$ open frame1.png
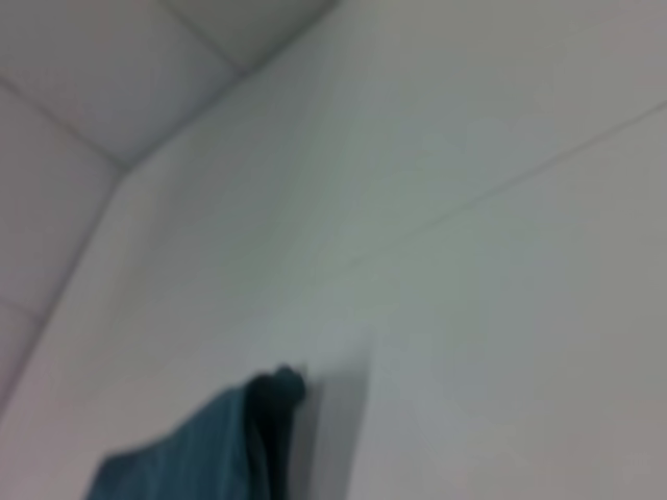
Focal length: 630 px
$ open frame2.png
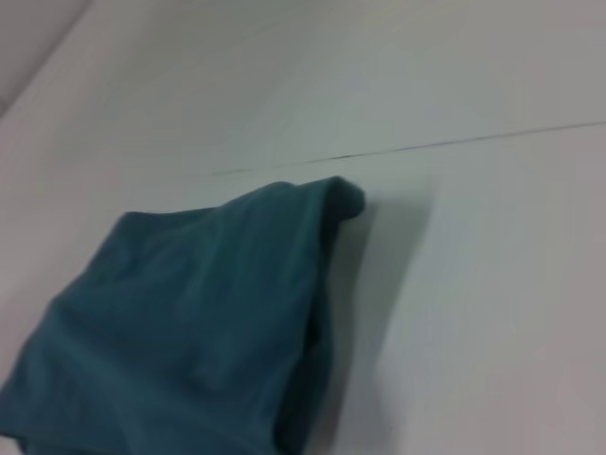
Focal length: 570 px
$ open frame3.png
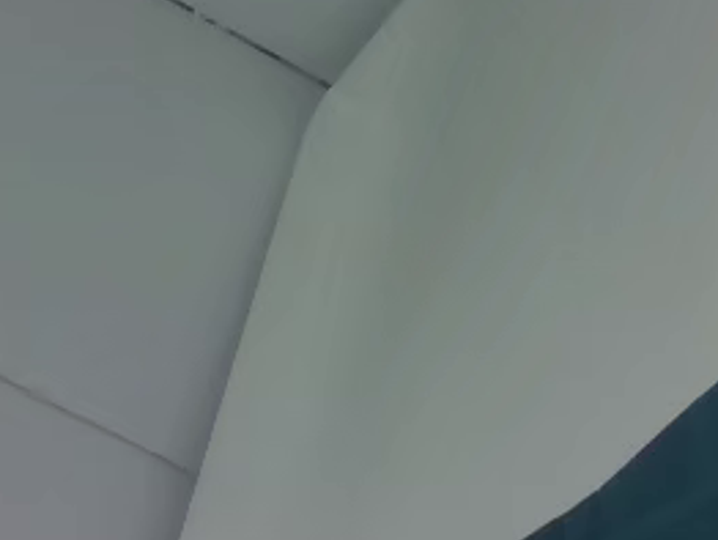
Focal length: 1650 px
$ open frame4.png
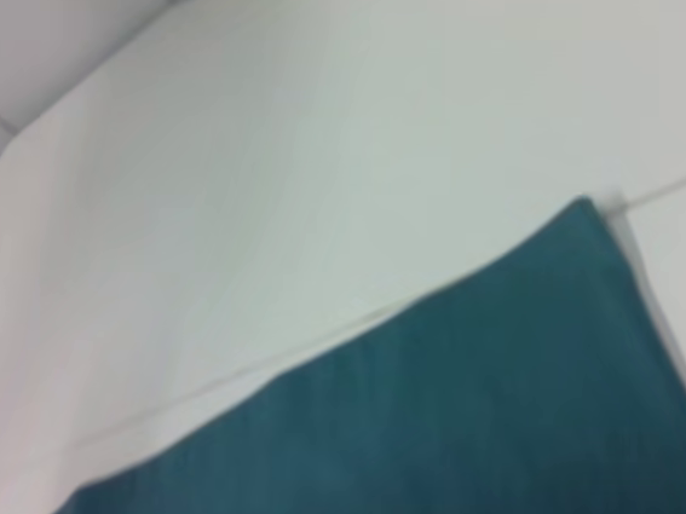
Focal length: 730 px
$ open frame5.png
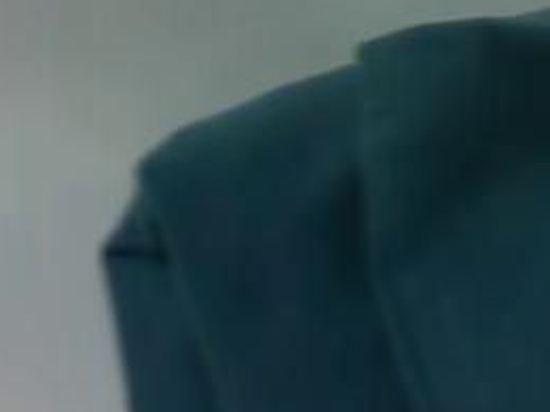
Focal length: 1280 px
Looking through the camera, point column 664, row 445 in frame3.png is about 59.1 cm away.
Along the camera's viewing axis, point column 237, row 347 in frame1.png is 57.3 cm out.
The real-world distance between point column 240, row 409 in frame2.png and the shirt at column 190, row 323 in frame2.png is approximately 7.9 cm.
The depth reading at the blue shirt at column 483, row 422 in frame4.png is 34.2 cm.
